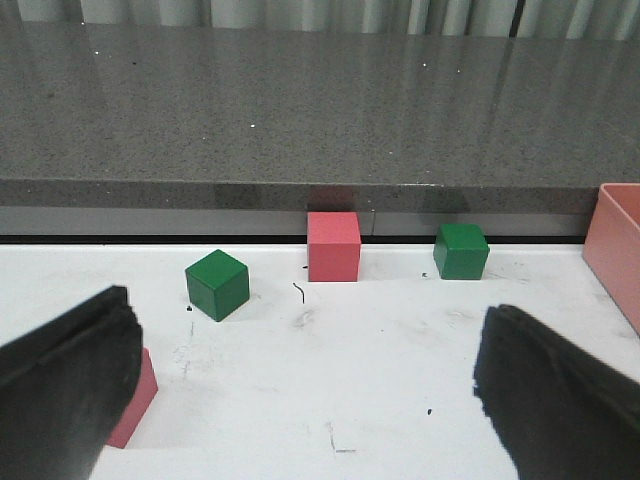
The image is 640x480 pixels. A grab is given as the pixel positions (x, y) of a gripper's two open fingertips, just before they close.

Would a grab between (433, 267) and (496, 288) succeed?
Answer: No

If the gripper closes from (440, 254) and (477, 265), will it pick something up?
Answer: No

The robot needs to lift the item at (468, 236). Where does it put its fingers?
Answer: [[428, 258], [489, 257]]

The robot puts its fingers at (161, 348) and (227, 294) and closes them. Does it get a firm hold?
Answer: No

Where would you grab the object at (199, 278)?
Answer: [[184, 278], [253, 301]]

